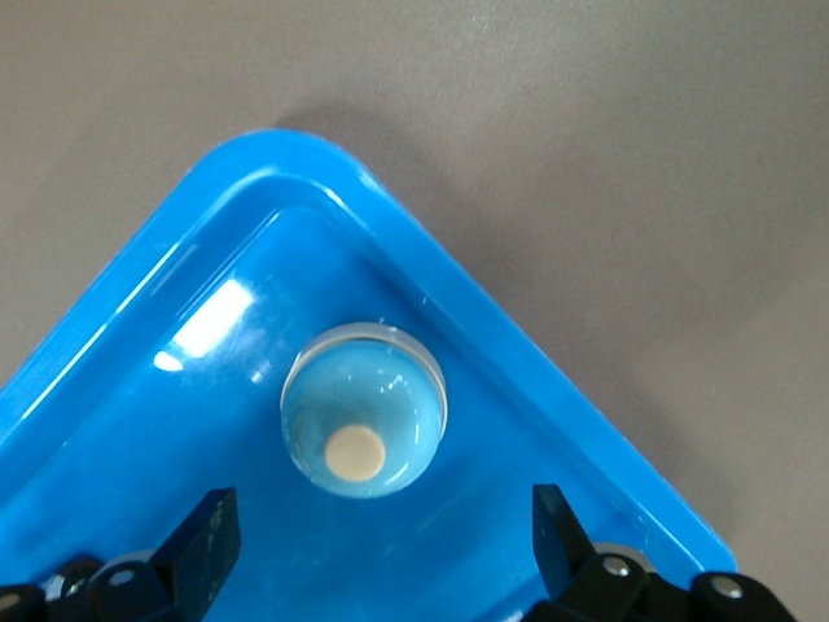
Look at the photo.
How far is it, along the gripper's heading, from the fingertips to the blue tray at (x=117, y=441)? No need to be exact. 4 cm
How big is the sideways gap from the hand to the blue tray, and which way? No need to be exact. Left 11 cm
